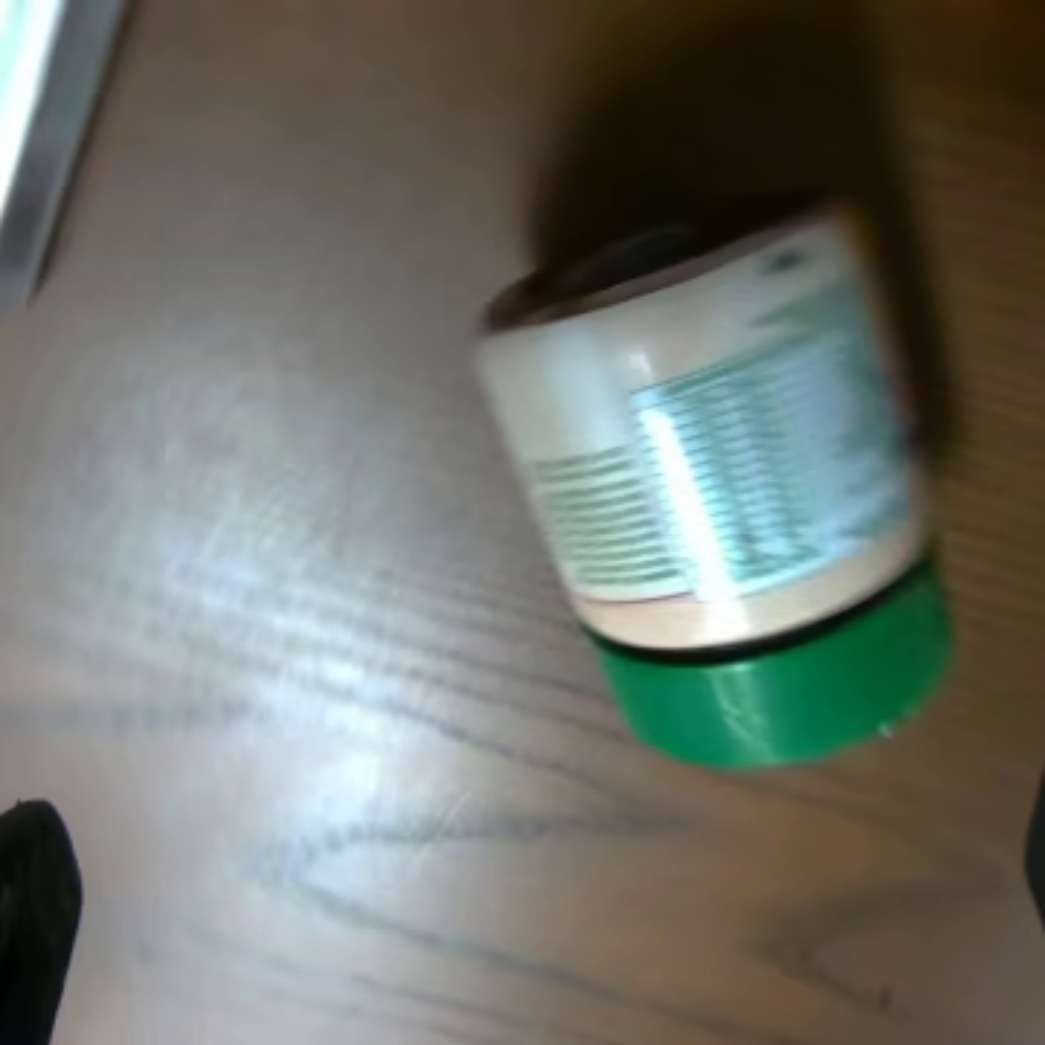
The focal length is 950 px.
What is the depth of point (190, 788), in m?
0.24
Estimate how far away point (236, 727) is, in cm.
23.2
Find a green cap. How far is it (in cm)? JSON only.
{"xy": [773, 706], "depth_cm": 16.2}
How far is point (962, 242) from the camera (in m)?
0.19
